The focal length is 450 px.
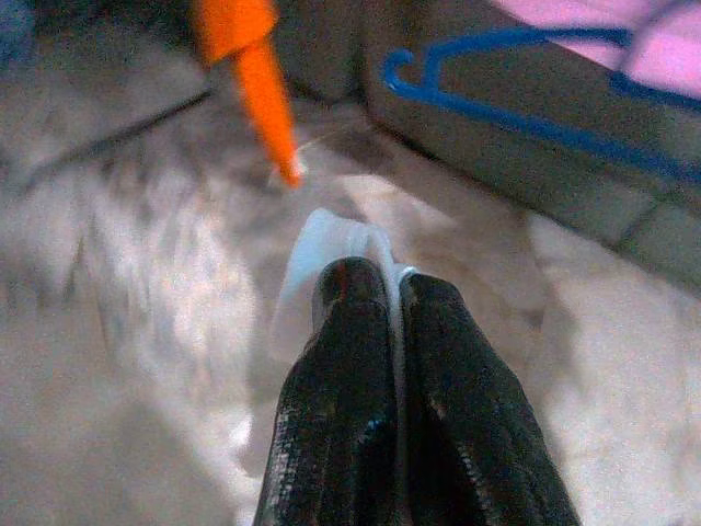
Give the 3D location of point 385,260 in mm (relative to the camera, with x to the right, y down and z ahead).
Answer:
(7, -1, 101)

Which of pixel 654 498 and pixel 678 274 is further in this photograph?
pixel 678 274

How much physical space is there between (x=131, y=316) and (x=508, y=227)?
80.8cm

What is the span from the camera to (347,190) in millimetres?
1043

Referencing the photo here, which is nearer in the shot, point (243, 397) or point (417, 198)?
point (243, 397)

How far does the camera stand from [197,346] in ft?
2.627

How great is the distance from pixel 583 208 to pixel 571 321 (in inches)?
9.22

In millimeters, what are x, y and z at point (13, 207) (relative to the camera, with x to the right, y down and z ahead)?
(-745, -123, 963)

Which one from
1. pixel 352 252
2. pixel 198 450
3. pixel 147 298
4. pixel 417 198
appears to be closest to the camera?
pixel 352 252

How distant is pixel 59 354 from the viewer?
79.5cm

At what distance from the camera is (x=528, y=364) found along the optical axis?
0.822 meters

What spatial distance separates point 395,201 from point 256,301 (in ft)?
1.309

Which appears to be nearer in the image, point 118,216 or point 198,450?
point 198,450

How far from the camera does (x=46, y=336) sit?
2.658 ft

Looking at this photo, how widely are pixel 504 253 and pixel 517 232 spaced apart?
7.5 cm

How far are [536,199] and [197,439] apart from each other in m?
0.814

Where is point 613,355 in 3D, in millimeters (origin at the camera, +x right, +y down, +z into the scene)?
(501, 177, 841)

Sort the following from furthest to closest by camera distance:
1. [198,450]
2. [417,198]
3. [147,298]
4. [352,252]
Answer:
[417,198] > [147,298] > [198,450] > [352,252]

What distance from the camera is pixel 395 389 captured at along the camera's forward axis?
0.068m

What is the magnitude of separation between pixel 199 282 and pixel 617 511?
2.708 ft

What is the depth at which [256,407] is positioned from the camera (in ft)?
2.438

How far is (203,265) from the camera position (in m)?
0.897

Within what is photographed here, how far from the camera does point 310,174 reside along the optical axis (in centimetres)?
106.9
